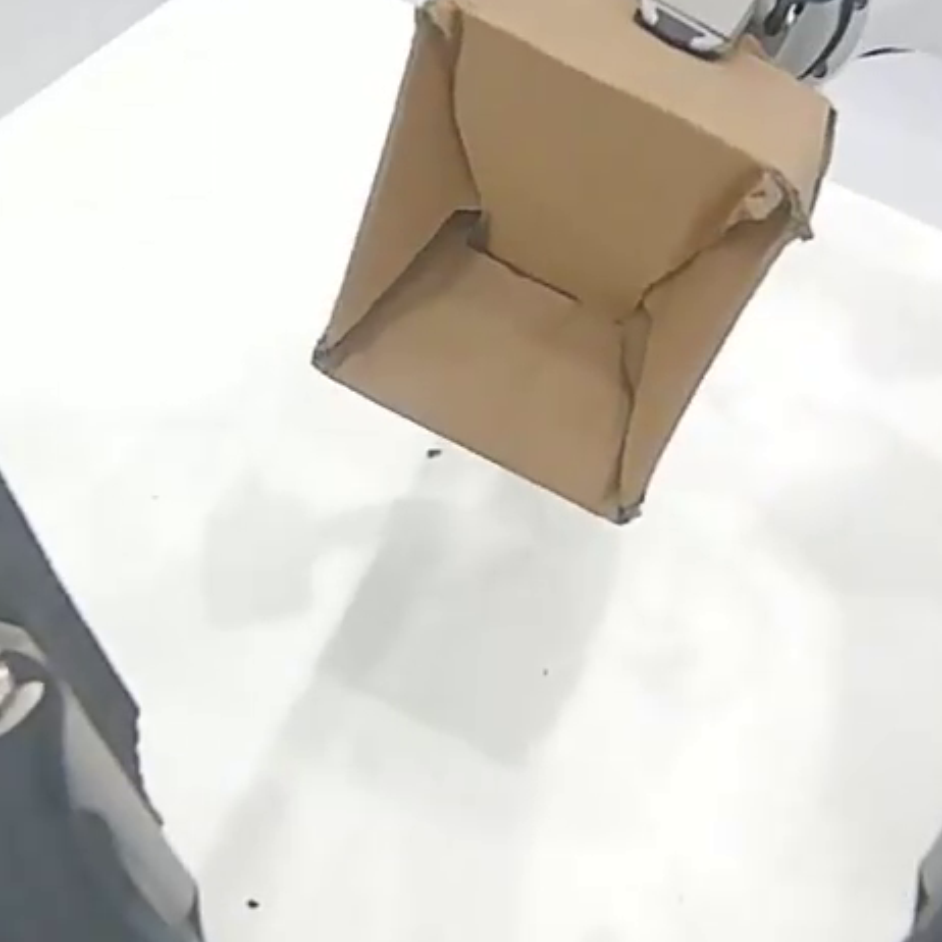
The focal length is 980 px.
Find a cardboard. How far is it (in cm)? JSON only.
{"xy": [580, 206], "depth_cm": 18.9}
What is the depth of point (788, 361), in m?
0.520
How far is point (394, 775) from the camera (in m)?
0.316
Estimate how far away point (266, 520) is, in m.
0.365
